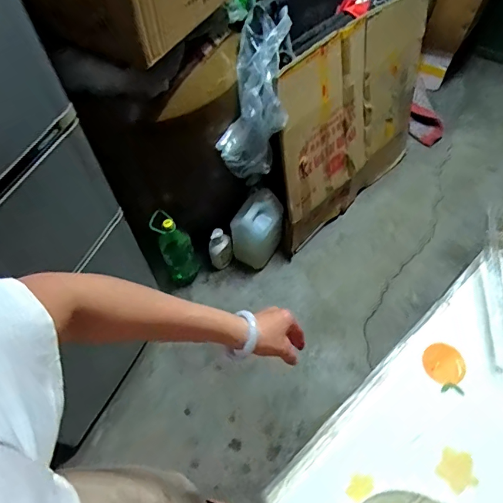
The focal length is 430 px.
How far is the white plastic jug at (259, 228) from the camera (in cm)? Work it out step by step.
Edge pixels: (256, 189), (256, 270)
Real size ≈ 27.0 cm
Size in the image = 270 - 189 = 81 px
Distance = focal length · real size / size in the image = 430 · 27.0 / 81 = 143.3 cm
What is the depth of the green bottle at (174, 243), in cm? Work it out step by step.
Edge pixels: (159, 209), (190, 283)
Real size ≈ 25.7 cm
Size in the image = √((190 - 159)² + (283 - 209)²) = 80 px
Distance = focal length · real size / size in the image = 430 · 25.7 / 80 = 138.1 cm
